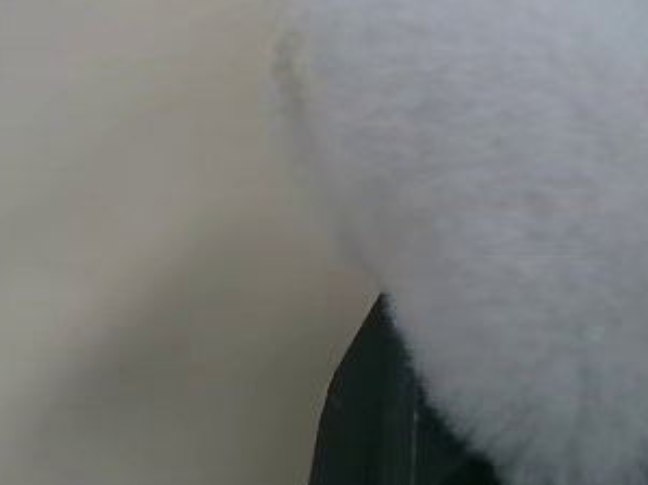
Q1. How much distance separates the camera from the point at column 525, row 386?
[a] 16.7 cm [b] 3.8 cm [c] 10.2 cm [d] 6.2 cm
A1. d

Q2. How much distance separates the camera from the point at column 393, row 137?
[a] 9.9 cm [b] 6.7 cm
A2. b

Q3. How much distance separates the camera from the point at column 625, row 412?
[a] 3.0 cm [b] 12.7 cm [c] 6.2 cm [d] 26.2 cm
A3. c

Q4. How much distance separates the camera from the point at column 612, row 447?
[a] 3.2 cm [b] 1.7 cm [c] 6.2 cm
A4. c

